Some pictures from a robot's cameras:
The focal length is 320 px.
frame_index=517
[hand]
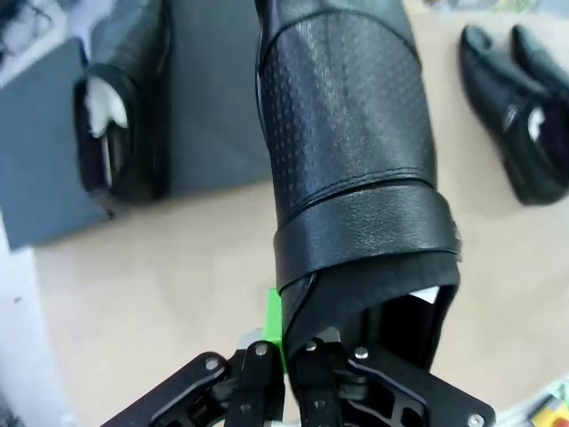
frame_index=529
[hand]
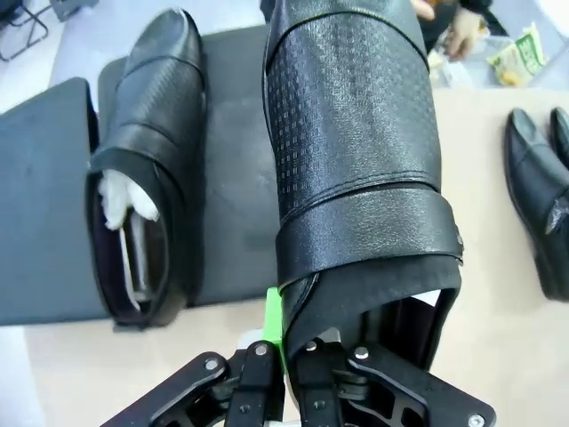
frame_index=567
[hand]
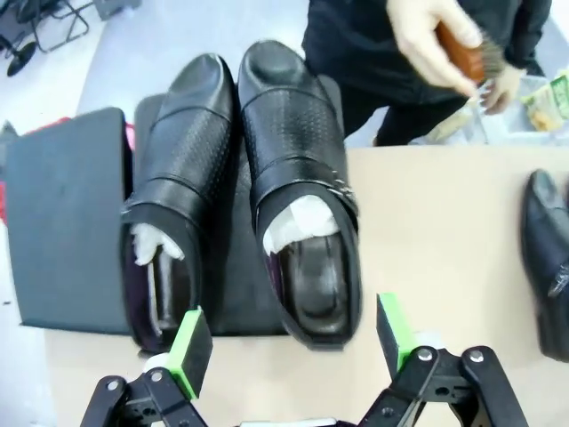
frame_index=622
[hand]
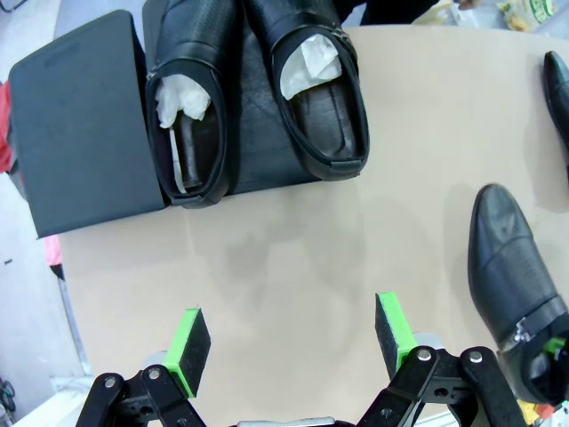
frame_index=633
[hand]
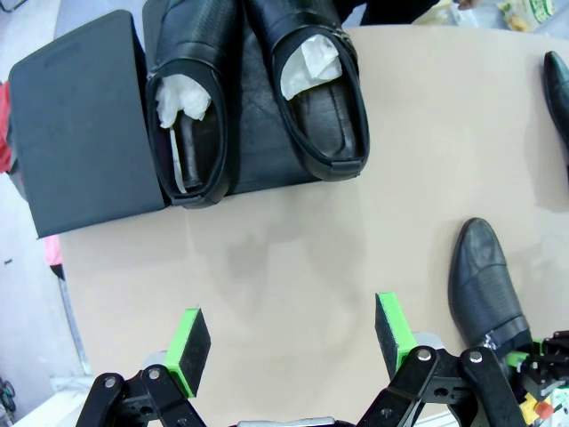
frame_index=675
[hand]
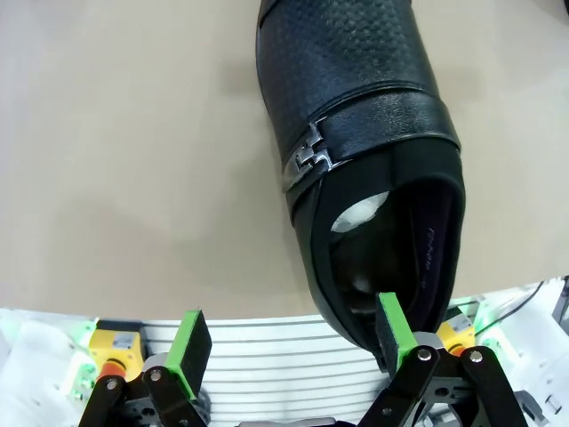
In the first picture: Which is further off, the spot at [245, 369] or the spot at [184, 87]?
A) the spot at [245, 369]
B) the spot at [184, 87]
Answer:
B
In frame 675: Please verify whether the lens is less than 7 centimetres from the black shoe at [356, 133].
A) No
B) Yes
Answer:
A
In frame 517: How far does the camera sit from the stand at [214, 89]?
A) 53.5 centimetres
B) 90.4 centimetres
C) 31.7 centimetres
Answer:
C
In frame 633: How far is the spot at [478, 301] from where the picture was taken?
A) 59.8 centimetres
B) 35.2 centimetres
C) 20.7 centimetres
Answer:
B
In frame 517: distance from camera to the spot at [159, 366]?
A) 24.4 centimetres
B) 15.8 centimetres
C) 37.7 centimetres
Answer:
C
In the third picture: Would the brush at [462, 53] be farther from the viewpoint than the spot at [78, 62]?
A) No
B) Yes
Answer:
A
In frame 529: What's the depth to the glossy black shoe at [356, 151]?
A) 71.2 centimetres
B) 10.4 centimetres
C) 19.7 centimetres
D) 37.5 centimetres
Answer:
B
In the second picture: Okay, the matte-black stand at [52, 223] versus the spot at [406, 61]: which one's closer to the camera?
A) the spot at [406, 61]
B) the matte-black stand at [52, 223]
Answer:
A
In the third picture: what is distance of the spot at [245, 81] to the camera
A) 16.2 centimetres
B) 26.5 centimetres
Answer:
B
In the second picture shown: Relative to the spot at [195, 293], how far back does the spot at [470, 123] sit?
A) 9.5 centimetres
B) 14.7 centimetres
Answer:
A
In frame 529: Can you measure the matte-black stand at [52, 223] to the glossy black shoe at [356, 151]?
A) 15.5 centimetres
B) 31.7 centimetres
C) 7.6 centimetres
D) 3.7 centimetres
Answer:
B
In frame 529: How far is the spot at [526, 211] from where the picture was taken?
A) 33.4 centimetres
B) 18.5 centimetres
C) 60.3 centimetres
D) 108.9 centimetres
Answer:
A
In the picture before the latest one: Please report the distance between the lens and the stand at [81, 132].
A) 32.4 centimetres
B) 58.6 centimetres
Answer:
A
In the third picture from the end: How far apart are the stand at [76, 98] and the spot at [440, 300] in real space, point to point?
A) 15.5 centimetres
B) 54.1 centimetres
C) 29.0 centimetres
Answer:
B
